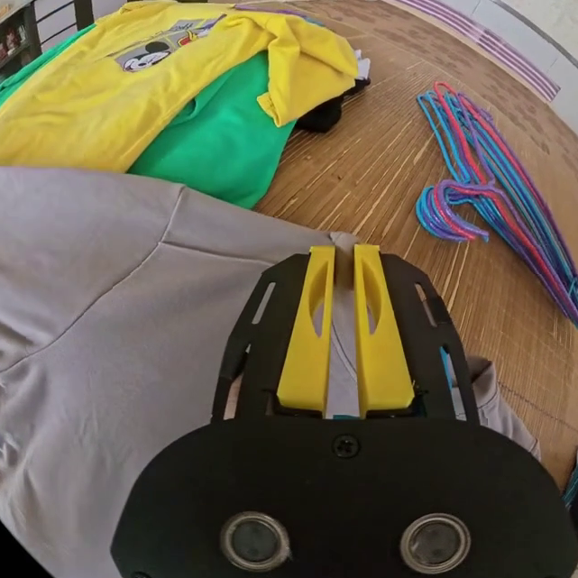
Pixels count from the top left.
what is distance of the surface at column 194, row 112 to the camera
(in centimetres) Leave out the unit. 21.0
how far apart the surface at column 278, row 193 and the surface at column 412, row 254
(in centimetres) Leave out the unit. 16.5
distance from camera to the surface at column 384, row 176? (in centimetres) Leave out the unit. 29.0
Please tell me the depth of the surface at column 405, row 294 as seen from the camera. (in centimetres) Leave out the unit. 8.4
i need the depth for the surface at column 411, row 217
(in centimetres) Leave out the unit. 27.3
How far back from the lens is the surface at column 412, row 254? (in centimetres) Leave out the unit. 25.6
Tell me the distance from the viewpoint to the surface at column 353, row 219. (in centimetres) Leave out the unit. 26.1
